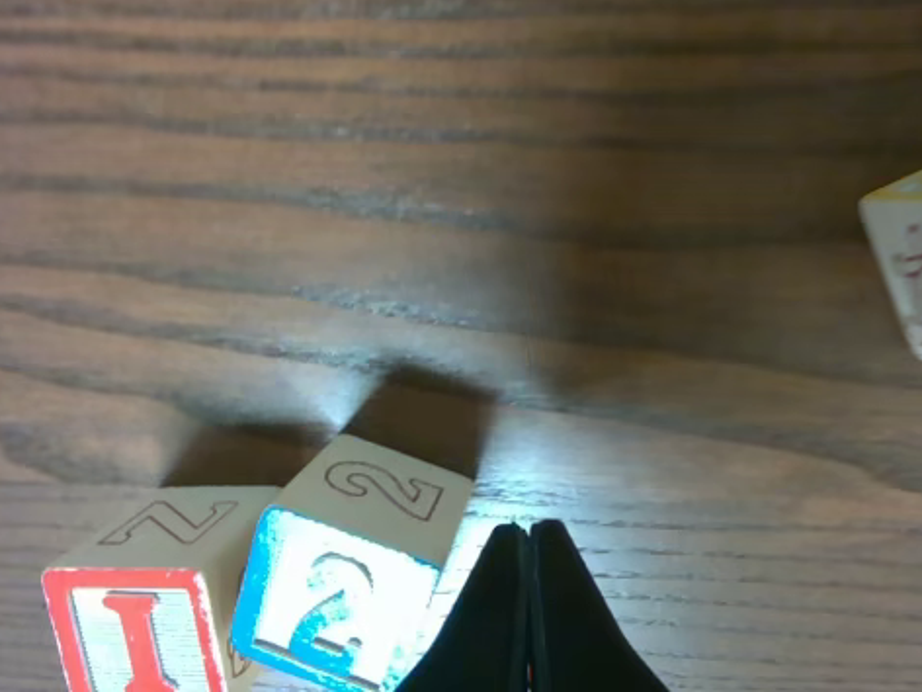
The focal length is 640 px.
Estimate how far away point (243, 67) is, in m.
0.113
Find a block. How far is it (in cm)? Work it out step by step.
Pixel: (358, 526)
Endpoints: (255, 532), (430, 594)
Apparent size = √((430 − 255)² + (594 − 532)²) = 186 px
Real size ≈ 2.9 cm
Distance = focal length × real size ÷ apparent size = 640 × 2.9 ÷ 186 = 10.0 cm
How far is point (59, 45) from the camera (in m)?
0.115
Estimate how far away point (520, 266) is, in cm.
11.5
